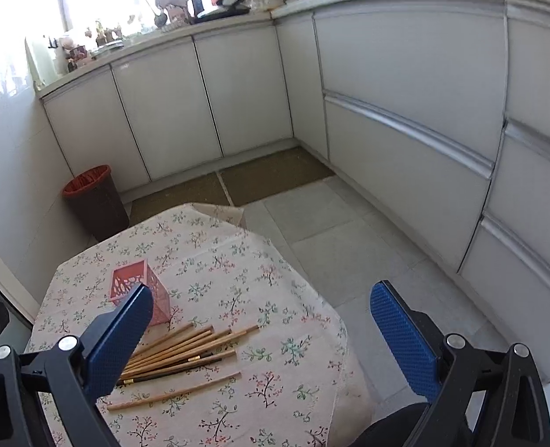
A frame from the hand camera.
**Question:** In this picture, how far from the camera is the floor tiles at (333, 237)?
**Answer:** Approximately 92.9 centimeters.

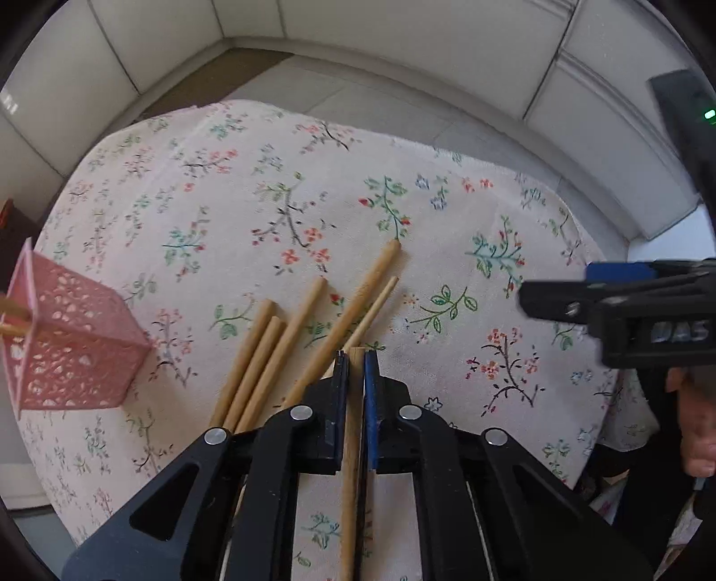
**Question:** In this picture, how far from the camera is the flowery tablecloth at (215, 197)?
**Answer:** Approximately 17.9 centimeters.

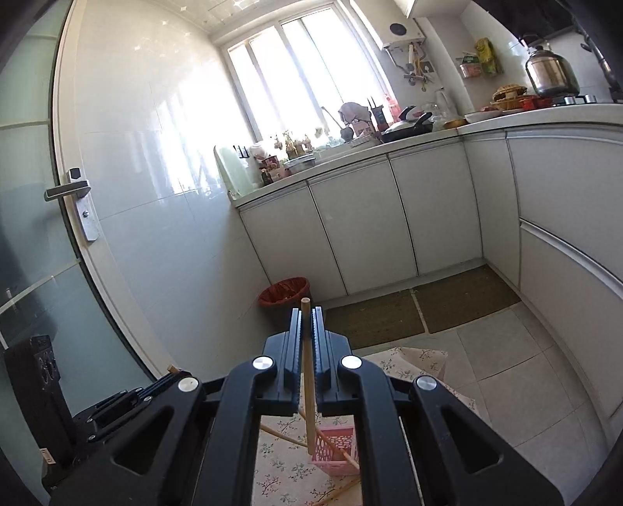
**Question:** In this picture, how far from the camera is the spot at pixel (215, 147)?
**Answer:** Approximately 112.8 centimeters.

